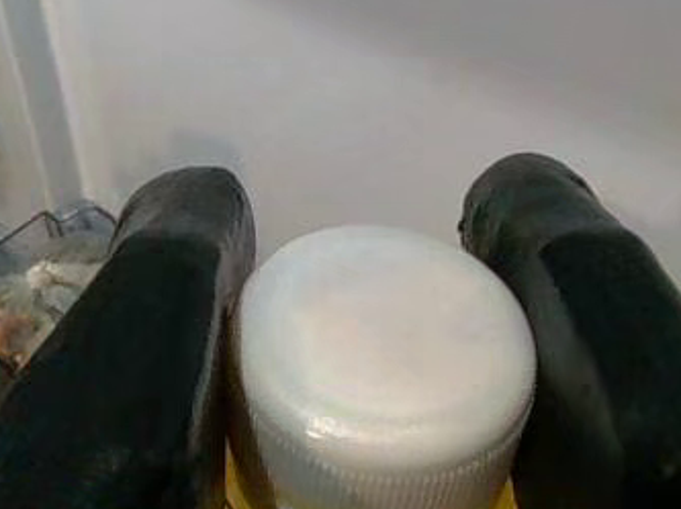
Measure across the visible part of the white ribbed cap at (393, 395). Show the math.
Actual size ~ 2.4 cm
Opposite edges: (242, 395), (530, 395)
Apparent size = 530 - 242 = 288 px
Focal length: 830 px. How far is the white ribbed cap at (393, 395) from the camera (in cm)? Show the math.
Distance from the camera = focal length * actual size / apparent size = 830 * 2.4 / 288 = 6.9 cm
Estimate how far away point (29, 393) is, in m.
0.060
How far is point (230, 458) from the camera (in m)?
0.073
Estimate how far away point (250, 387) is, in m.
0.068
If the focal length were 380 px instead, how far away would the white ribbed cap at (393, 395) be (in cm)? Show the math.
Distance from the camera = focal length * actual size / apparent size = 380 * 2.4 / 288 = 3.2 cm
